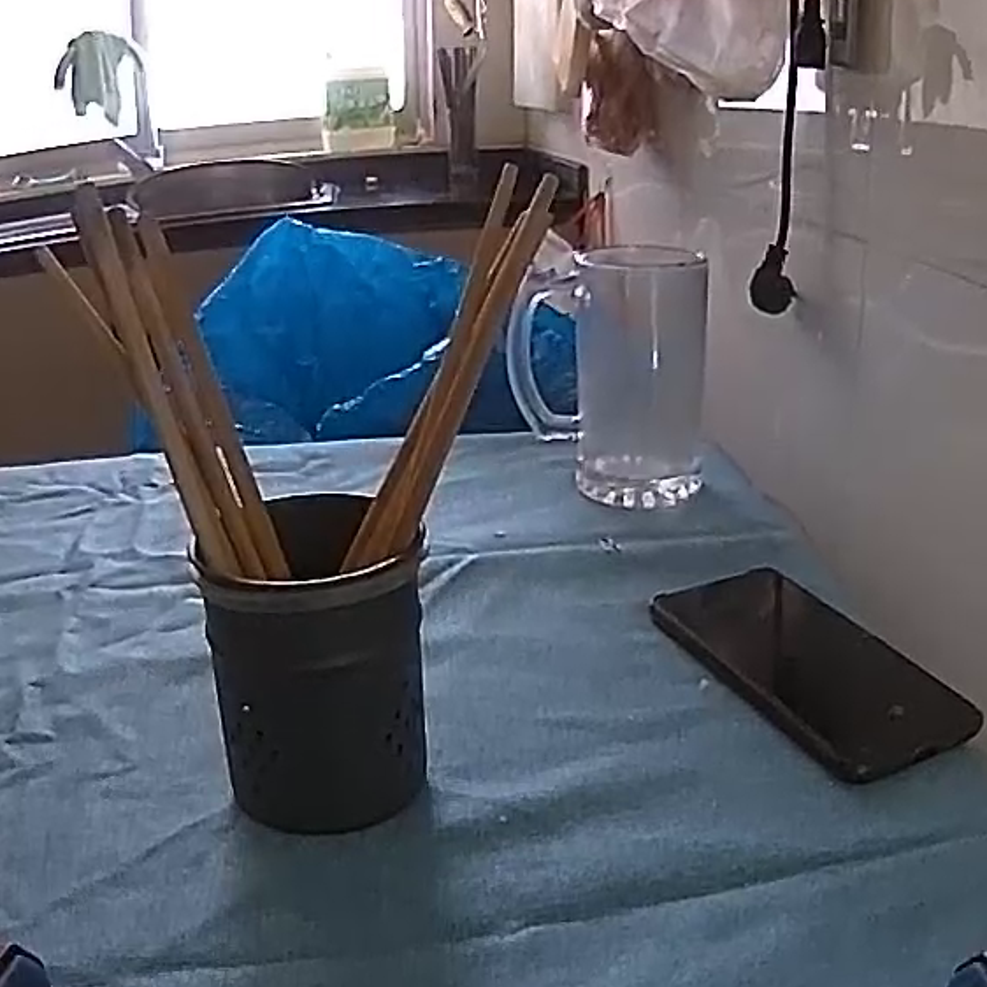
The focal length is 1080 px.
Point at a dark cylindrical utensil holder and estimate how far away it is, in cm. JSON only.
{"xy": [316, 666], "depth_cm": 34.6}
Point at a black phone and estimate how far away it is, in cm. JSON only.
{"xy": [775, 641], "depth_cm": 48.3}
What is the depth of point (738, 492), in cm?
66.5
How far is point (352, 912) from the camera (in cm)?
34.2
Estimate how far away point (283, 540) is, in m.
0.393
